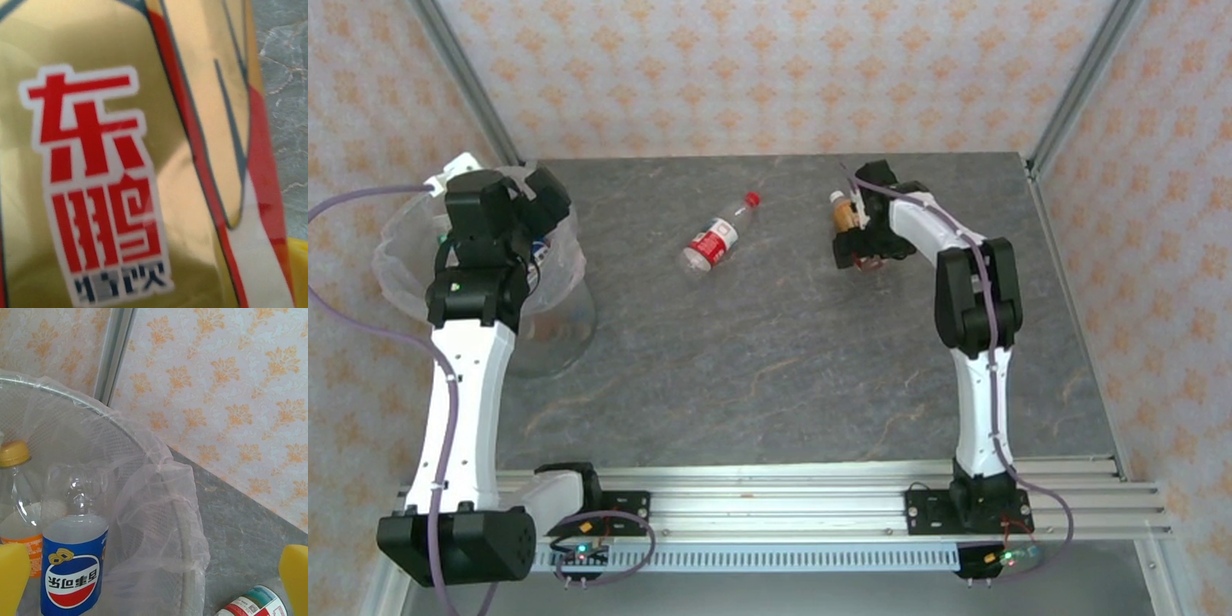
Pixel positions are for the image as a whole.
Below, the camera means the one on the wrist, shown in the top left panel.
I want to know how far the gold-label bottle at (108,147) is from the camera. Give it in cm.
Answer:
3.6 centimetres
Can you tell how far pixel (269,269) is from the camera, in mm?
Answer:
50 millimetres
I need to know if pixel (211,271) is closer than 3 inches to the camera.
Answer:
yes
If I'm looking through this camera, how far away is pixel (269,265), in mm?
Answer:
49 millimetres
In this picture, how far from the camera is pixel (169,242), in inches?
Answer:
1.6 inches
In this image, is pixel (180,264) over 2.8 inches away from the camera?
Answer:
no
